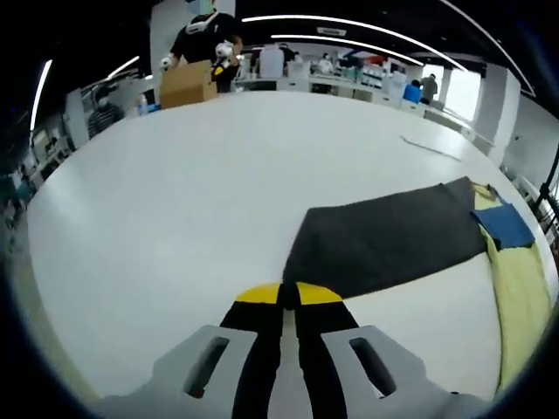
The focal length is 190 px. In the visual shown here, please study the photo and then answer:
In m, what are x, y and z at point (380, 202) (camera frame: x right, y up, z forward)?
(0.114, 0.006, 0.207)

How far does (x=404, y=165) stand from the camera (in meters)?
0.299

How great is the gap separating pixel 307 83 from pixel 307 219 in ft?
7.718

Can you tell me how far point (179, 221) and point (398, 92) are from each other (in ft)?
8.628

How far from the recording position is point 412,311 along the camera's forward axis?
0.393ft

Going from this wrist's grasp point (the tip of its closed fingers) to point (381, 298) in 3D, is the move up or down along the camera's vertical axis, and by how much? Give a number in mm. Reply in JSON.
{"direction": "down", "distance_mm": 30}

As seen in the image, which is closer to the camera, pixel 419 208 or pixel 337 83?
pixel 419 208

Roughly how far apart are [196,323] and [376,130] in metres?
0.552

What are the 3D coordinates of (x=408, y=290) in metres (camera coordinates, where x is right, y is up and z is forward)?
(0.114, -0.079, 0.135)

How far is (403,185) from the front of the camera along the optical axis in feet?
0.809

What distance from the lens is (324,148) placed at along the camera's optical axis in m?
0.321

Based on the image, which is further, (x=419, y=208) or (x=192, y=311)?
(x=419, y=208)

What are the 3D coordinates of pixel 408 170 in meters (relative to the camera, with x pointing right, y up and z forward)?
(0.222, 0.066, 0.284)

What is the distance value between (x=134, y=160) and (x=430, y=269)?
55.9 centimetres

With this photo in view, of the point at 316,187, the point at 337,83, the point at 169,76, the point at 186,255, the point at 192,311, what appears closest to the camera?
the point at 192,311

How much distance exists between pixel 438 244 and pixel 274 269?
0.598ft

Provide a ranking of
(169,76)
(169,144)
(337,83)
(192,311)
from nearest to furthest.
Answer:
(192,311) → (169,144) → (169,76) → (337,83)

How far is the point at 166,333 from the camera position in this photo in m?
0.100

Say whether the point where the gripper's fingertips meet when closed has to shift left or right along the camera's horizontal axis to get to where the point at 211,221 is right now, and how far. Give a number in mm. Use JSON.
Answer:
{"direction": "left", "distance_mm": 79}

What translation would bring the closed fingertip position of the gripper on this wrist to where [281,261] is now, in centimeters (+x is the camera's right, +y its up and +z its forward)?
(-0.2, 0.3, 3.1)

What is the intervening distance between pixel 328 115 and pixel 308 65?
197.1 centimetres

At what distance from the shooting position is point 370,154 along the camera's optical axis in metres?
0.320

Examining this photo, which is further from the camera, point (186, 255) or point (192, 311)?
point (186, 255)

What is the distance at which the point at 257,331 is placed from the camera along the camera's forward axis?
0.067m

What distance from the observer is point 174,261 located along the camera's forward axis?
0.150 m

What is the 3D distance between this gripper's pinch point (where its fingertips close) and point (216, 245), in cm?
7.9

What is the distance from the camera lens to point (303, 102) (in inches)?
25.53
